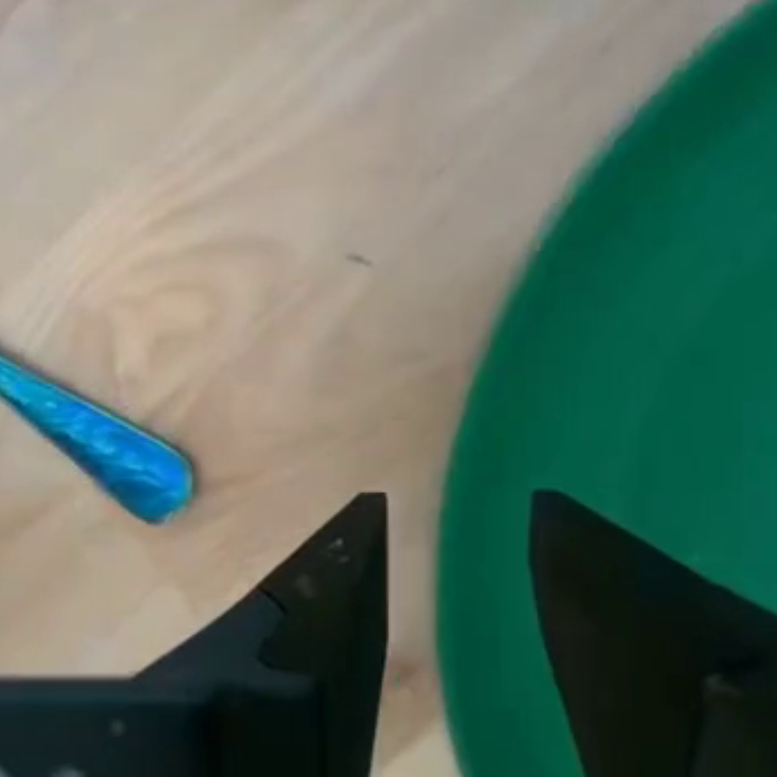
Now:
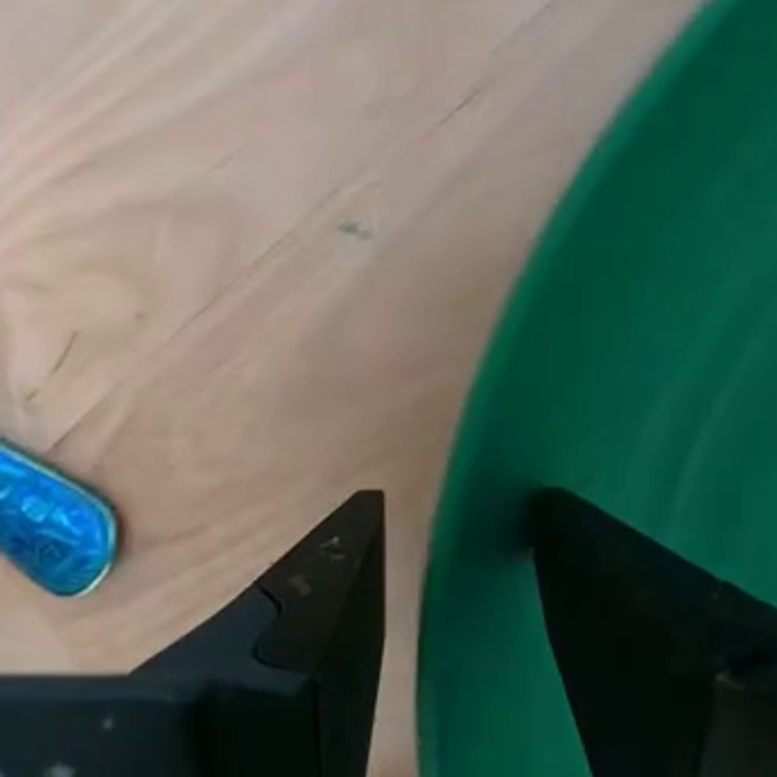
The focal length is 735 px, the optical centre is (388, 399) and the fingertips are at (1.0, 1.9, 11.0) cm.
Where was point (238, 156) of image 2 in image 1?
[280, 207]
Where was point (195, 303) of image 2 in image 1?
[251, 312]
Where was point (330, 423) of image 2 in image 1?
[351, 398]
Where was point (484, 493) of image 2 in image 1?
[481, 463]
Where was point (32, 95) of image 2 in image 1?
[138, 165]
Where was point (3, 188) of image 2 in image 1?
[113, 232]
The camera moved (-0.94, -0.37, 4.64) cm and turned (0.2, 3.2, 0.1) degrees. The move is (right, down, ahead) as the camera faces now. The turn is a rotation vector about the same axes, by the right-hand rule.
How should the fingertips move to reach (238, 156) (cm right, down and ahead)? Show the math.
Match in image 1: (280, 207)
Lens distortion: small
With the camera's turn undone = (280, 207) rotated by (-0.2, -3.2, -0.1) degrees = (237, 208)
Shift in y = 208 − 156 = 52 px
Pixels from centre = 208 − 399 = -191 px
Depth = (focal length × move down − pixels from centre × move ahead) / shift = (735 × (-0.37) − (-191) × 4.64) / 52 = (-271.95 − (-886.24)) / 52 = 614.29 / 52 = 11.8 cm
Right of the camera = (x − centre x) × depth / focal length = (238 − 388) × 11.8 / 735 = -2.4 cm
Down from the camera = (y − centre y) × depth / focal length = (156 − 399) × 11.8 / 735 = -3.9 cm
From the fingertips = (right, down, depth) − fingertips = (-2.4, -3.9, 11.8) − (1.0, 1.9, 11.0) = (-3.4, -5.8, 0.8) cm
If I closed now, would that point be between the fingertips? no
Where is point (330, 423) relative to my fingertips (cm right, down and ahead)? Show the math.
Match in image 1: (351, 398)
Lens distortion: small
With the camera's turn undone = (351, 398) rotated by (-0.2, -3.2, -0.1) degrees = (310, 401)
Shift in y = 401 − 423 = -22 px
Pixels from centre = 401 − 399 = 2 px
Depth = (focal length × move down − pixels from centre × move ahead) / shift = (735 × (-0.37) − 2 × 4.64) / (-22) = (-271.95 − 9.28) / (-22) = -281.23 / (-22) = 12.8 cm
Right of the camera = (x − centre x) × depth / focal length = (330 − 388) × 12.8 / 735 = -1.0 cm
Down from the camera = (y − centre y) × depth / focal length = (423 − 399) × 12.8 / 735 = 0.4 cm
From the fingertips = (right, down, depth) − fingertips = (-1.0, 0.4, 12.8) − (1.0, 1.9, 11.0) = (-2.0, -1.5, 1.8) cm
If I closed now, would that point be between the fingertips? no
